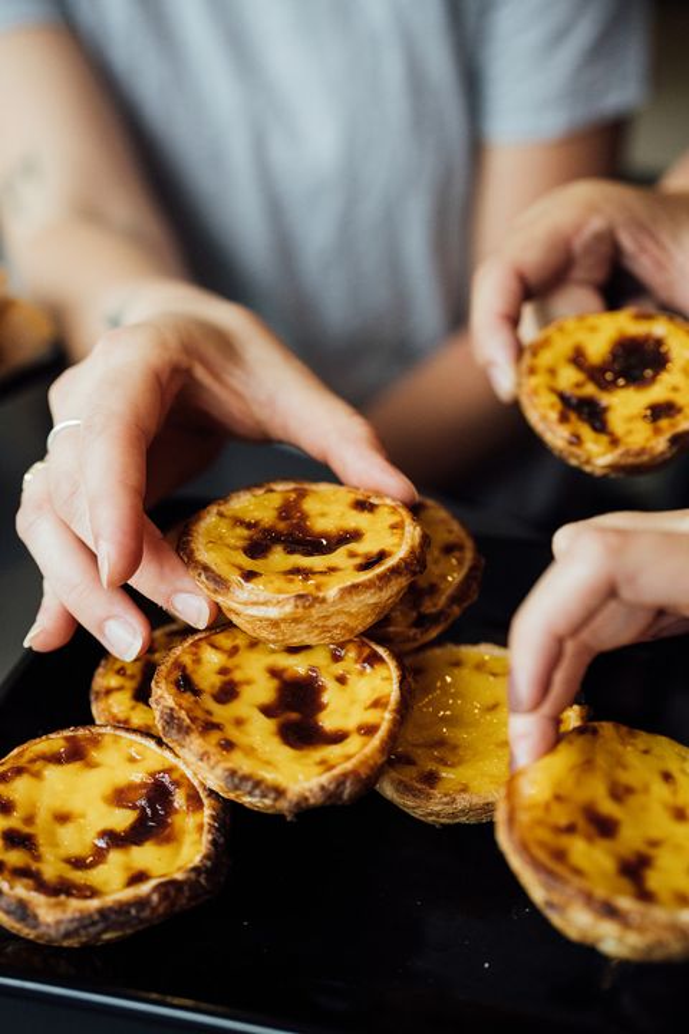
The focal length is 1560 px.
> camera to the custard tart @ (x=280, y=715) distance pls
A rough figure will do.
47 cm
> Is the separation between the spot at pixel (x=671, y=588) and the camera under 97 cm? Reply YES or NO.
YES
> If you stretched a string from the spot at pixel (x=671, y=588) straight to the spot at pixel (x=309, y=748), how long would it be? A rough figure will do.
11 cm
